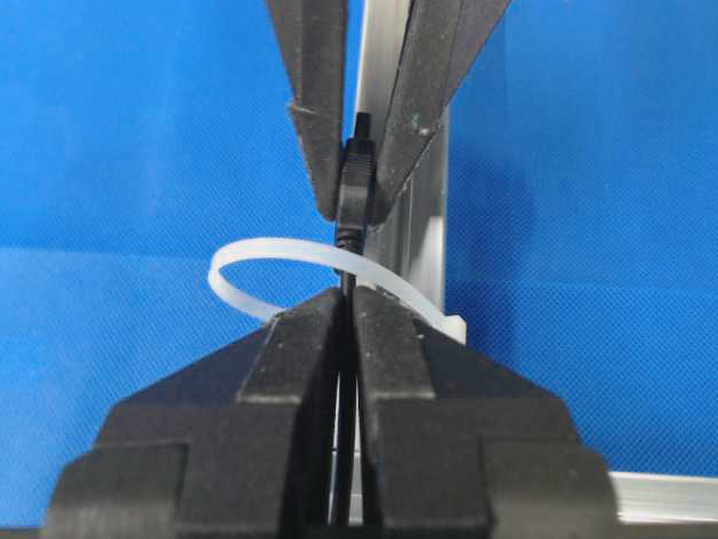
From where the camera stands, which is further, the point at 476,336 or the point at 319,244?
the point at 476,336

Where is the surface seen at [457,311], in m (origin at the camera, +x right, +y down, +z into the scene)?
(0.030, 0.013, 0.228)

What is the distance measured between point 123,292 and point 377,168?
107mm

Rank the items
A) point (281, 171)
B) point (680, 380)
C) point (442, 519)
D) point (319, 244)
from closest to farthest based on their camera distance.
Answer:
point (442, 519)
point (319, 244)
point (680, 380)
point (281, 171)

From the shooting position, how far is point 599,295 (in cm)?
23.0

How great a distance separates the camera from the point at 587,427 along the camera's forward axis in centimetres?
21.1

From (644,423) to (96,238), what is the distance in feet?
0.583

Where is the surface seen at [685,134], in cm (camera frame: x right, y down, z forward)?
(11.3, -4.7, 25.7)

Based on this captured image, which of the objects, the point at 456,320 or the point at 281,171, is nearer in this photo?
the point at 456,320

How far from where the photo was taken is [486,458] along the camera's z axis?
73 mm

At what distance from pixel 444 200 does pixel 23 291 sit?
0.440 ft

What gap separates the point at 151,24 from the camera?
28.4 cm

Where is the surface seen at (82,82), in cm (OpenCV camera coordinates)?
(-10.1, -6.8, 27.1)

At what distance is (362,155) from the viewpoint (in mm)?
164

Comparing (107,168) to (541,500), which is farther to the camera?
(107,168)

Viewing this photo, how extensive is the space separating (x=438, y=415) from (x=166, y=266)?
17.1cm

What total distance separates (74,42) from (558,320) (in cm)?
20.3

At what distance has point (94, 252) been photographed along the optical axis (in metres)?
0.239

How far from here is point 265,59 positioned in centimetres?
27.5

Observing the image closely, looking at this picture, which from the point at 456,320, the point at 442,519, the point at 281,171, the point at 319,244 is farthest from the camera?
the point at 281,171

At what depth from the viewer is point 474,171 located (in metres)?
0.251

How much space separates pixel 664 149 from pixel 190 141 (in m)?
0.163

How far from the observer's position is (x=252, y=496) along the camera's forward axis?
0.068 m
